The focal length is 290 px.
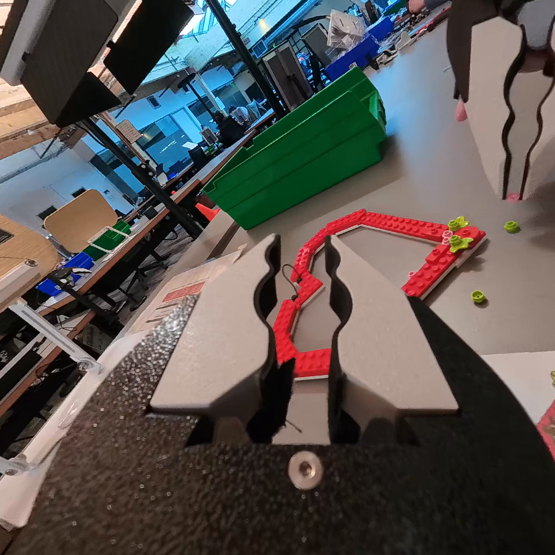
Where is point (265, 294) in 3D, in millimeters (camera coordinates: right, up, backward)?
(-4, -6, -102)

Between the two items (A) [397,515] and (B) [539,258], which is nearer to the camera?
(A) [397,515]

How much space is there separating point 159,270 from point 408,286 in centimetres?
462.6

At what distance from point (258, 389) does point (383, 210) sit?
0.277 meters

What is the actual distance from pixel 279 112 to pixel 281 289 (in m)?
1.475

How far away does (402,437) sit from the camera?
62mm

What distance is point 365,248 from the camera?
27.5cm

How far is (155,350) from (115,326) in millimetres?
1750

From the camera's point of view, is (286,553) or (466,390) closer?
(286,553)

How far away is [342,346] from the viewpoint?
7.7cm

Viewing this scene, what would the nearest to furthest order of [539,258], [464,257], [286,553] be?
[286,553]
[539,258]
[464,257]

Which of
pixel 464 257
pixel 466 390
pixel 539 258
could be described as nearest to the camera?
pixel 466 390

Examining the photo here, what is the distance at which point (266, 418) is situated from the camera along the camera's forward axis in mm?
196

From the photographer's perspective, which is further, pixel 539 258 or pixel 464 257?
pixel 464 257

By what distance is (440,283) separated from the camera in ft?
0.626

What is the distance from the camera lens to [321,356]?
7.79 inches

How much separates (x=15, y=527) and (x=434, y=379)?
422 mm

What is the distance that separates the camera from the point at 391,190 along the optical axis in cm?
32.1

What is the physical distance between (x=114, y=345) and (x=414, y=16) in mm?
2111

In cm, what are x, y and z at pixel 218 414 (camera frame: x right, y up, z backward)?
(-1.2, -2.9, -6.6)

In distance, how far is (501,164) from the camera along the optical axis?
163mm

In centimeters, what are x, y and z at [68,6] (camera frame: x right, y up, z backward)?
(-27.4, 36.0, -40.1)

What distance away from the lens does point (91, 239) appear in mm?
1770
